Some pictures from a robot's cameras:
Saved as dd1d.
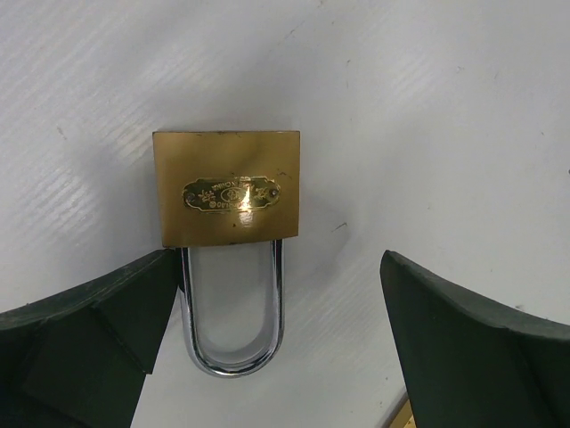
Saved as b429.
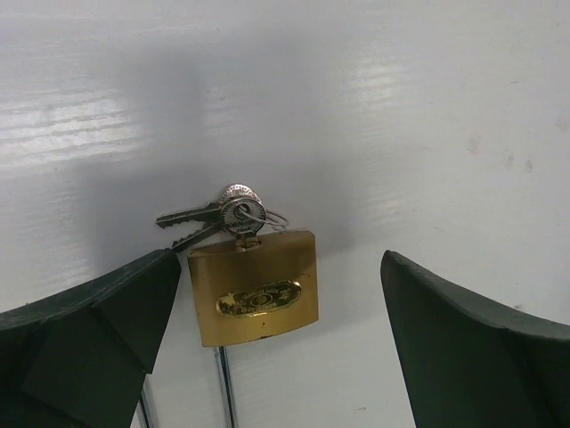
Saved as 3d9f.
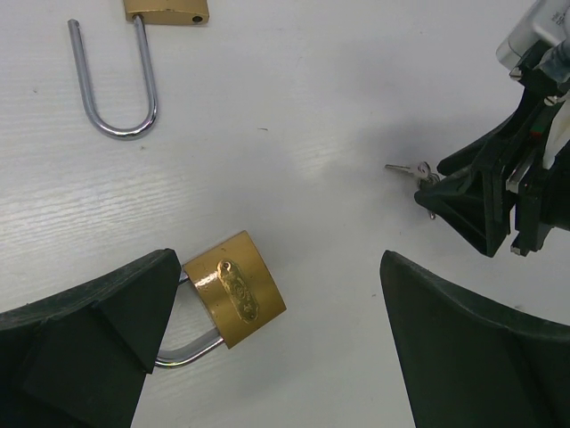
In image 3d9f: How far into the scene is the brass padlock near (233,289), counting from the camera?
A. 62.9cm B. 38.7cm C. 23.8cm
C. 23.8cm
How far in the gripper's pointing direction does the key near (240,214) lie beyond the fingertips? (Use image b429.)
1.3cm
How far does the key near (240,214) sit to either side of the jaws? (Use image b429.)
left: 1.6cm
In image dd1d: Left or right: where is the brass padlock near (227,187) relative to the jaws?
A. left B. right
A. left
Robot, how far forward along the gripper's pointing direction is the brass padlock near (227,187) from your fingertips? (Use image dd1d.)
1.2cm
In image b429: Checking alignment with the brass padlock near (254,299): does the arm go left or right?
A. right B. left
B. left
